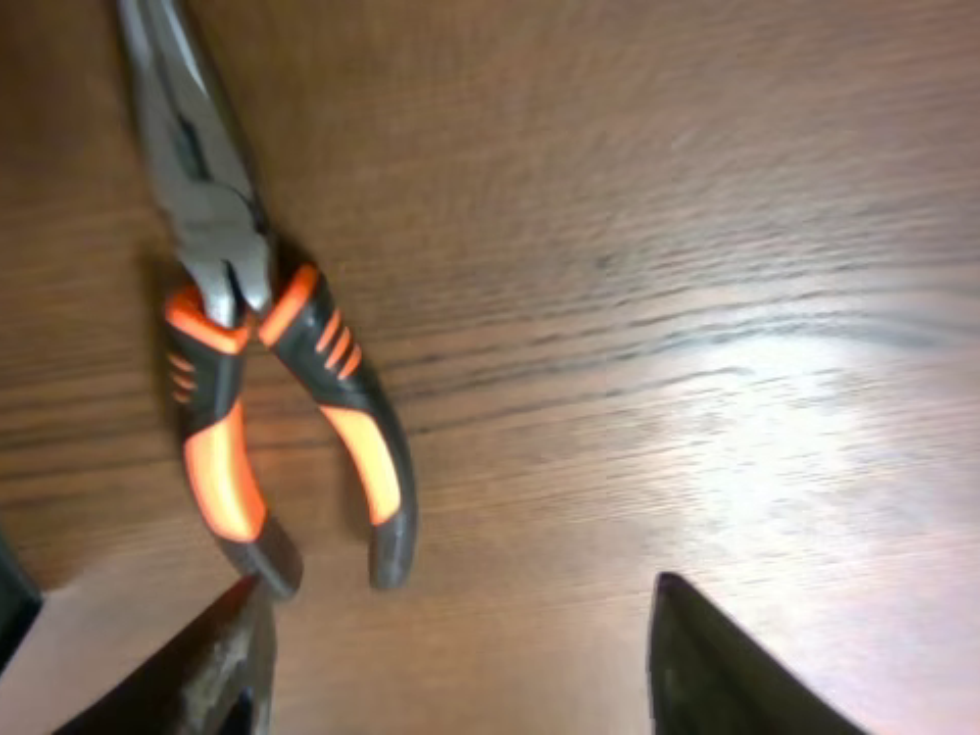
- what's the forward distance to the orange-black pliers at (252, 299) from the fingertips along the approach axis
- 62 mm more.
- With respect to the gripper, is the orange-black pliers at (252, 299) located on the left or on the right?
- Going by the photo, left.
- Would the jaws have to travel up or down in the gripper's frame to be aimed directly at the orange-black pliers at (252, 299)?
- It's up.
